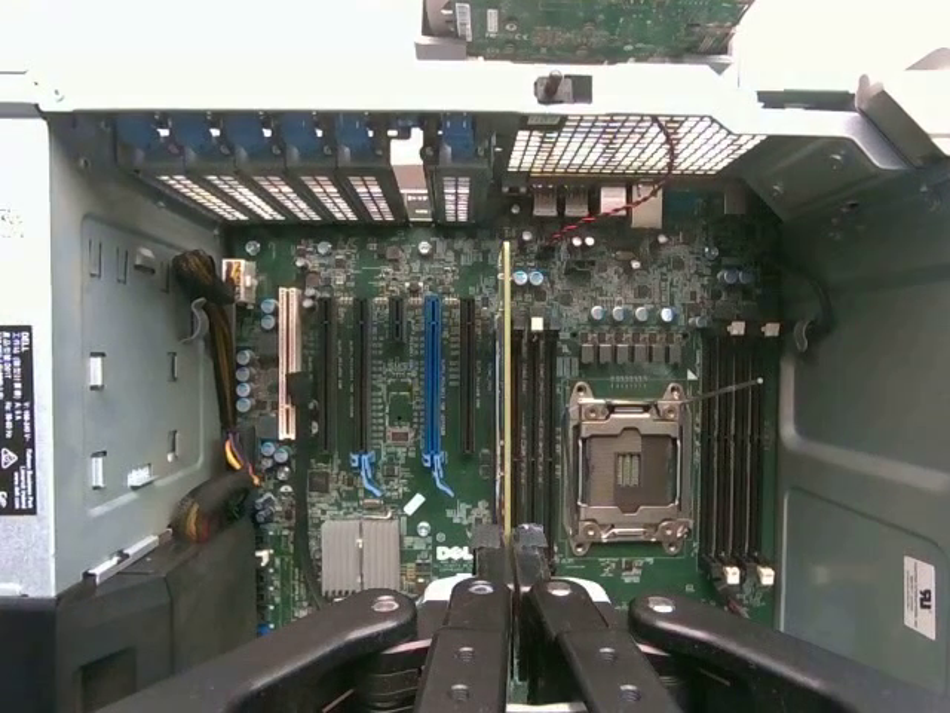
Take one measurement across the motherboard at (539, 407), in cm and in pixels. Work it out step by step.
True span ≈ 31.8 cm
Edges: (239, 414), (775, 403)
Span in pixels = √((775 − 239)² + (414 − 403)²) = 536 px
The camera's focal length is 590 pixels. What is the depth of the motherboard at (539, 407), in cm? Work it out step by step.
Distance from the camera = focal length × true span / span in pixels = 590 × 31.8 / 536 = 35.0 cm
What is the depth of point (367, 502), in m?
0.340
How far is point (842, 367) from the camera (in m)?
0.301
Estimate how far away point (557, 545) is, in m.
0.346
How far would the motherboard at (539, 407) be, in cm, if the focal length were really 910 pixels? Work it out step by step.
Distance from the camera = focal length × true span / span in pixels = 910 × 31.8 / 536 = 54.0 cm
